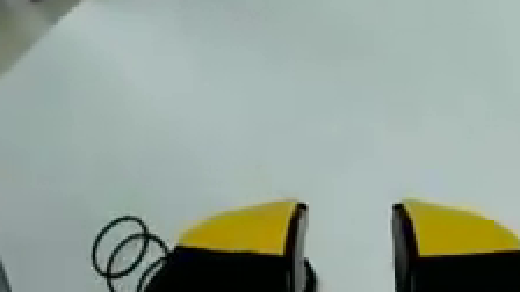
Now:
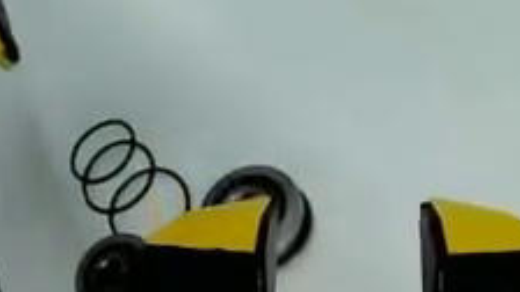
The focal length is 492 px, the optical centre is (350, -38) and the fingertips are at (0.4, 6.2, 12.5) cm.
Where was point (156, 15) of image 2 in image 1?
[146, 108]
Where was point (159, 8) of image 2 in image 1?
[147, 101]
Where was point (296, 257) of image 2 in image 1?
out of view
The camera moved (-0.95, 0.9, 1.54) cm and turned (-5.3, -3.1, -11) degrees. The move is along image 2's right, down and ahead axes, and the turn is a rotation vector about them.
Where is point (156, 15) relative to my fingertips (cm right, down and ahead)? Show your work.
Match in image 1: (146, 108)
Lens distortion: too large to triangulate
Estimated depth ≈ 32.1 cm
Right of the camera ≈ -13.4 cm
Down from the camera ≈ 3.7 cm
Offset = (right, down, depth) - fingertips = (-13.4, 3.7, 32.1) - (0.4, 6.2, 12.5) = (-13.8, -2.5, 19.6) cm
Between the fingers? no
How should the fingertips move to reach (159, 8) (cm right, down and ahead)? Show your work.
Match in image 1: (147, 101)
Lens distortion: too large to triangulate
Estimated depth ≈ 32.6 cm
Right of the camera ≈ -13.5 cm
Down from the camera ≈ 3.2 cm
Offset = (right, down, depth) - fingertips = (-13.5, 3.2, 32.6) - (0.4, 6.2, 12.5) = (-13.9, -3.0, 20.1) cm
Between the fingers? no
